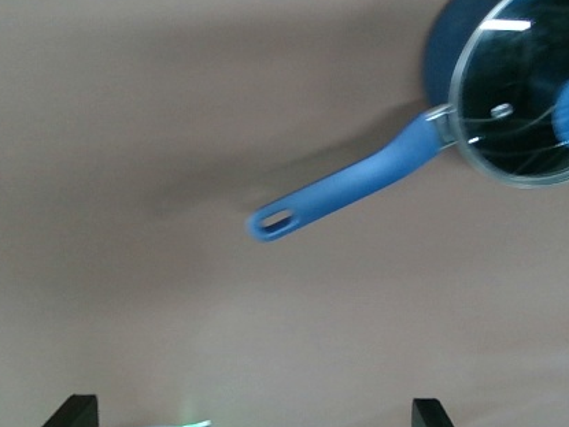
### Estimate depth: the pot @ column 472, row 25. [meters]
0.38 m

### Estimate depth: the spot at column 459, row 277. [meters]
0.59 m

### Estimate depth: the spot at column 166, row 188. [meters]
0.49 m

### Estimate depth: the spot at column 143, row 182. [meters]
0.48 m

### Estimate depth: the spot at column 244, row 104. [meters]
0.46 m

